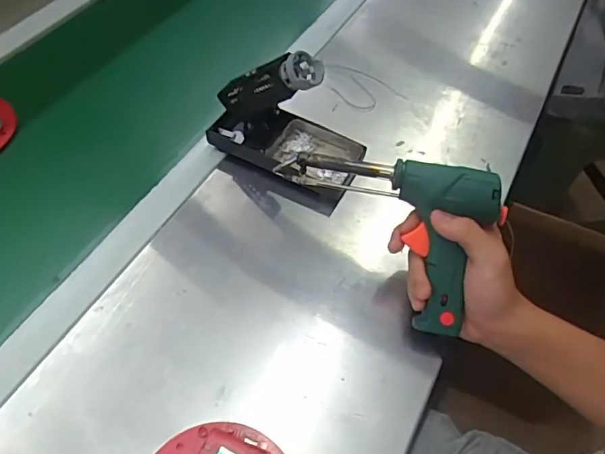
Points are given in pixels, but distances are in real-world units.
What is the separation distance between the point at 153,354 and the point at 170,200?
0.177 metres

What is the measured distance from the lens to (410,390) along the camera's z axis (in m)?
0.423

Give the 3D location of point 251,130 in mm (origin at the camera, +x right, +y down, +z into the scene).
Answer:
(-57, -109, 560)

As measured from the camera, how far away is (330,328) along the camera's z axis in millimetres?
453

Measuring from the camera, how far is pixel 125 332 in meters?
0.436

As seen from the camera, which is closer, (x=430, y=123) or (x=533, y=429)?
(x=430, y=123)

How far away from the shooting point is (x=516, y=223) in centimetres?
103.9

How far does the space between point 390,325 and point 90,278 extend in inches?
11.58

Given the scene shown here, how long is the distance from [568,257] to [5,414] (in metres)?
1.057

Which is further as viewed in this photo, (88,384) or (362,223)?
(362,223)

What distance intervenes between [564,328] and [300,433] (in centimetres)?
24.1

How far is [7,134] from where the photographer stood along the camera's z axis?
0.575 m

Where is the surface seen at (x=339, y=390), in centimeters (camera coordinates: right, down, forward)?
(3.2, 13.8, 42.0)

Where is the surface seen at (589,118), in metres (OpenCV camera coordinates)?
(0.595, -0.225, 1.035)

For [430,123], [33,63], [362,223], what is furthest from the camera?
[33,63]

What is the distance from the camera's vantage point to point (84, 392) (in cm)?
40.6

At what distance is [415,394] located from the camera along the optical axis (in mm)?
422

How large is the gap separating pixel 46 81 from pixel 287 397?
2.595ft

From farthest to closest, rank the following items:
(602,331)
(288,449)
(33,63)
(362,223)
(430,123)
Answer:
(602,331) → (33,63) → (430,123) → (362,223) → (288,449)

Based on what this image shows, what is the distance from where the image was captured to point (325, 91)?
64.0 cm

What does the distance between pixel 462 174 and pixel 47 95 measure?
82.6cm

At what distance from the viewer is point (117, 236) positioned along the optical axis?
0.515m

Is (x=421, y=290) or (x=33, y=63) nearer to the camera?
(x=421, y=290)
